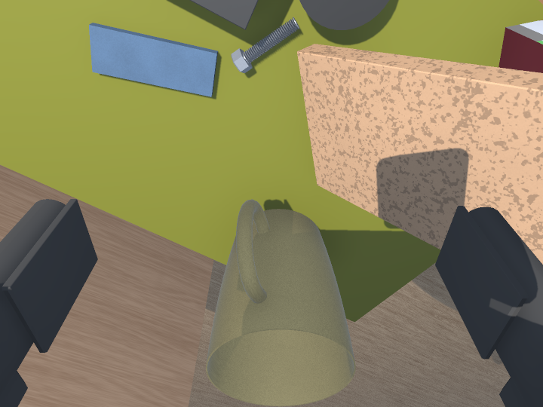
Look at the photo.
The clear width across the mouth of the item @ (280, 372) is 9.6 centimetres.
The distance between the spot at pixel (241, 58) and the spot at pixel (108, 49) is 8.4 centimetres.
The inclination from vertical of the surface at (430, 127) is 37 deg.
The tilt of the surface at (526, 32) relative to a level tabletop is 90 deg.
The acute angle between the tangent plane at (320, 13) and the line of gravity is 90 deg.
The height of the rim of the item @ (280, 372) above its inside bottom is 11.4 centimetres.
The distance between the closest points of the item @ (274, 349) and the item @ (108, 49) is 7.5 centimetres.
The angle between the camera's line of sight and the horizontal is 53 deg.
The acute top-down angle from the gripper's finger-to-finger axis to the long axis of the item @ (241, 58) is 35 deg.
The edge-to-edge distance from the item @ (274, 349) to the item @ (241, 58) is 8.5 centimetres.
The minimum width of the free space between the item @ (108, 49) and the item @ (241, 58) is 0.9 centimetres.
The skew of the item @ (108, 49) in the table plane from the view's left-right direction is 12 deg.
